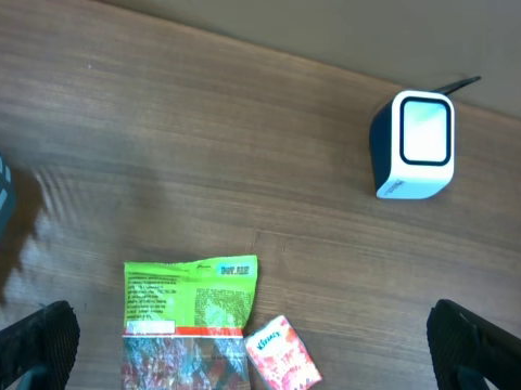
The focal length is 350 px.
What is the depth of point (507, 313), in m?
0.45
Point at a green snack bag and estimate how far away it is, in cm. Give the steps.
Position in the image: (190, 298)
Edge pixels: (124, 322), (244, 322)
Size in the image = 244 − 124 = 120 px
Physical size ≈ 12.1 cm
Depth = focal length × physical size ÷ size in the image = 350 × 12.1 ÷ 120 = 35.3 cm
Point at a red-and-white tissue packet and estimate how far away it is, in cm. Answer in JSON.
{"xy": [277, 351], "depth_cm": 35.5}
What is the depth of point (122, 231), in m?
0.40
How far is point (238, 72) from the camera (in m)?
0.50
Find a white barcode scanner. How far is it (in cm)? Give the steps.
Position in the image: (411, 128)
Edge pixels: (373, 121), (453, 143)
Size in the image = √((453 − 373)² + (143 − 121)²) = 83 px
Physical size ≈ 10.2 cm
Depth = focal length × physical size ÷ size in the image = 350 × 10.2 ÷ 83 = 43.0 cm
